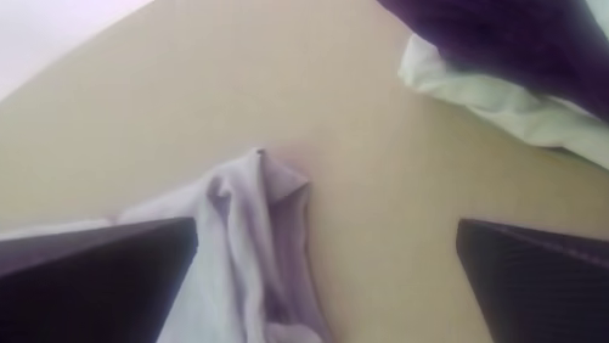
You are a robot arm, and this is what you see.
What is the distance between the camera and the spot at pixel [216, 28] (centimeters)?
~41.4 cm
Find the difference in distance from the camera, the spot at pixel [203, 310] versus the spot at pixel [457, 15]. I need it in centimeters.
~9.5 cm
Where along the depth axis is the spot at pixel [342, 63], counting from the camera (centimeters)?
~33.9 cm
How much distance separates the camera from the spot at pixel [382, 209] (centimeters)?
~29.4 cm
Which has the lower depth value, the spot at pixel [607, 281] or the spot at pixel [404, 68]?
the spot at pixel [607, 281]
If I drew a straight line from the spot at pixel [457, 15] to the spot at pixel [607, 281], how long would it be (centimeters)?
~18.0 cm
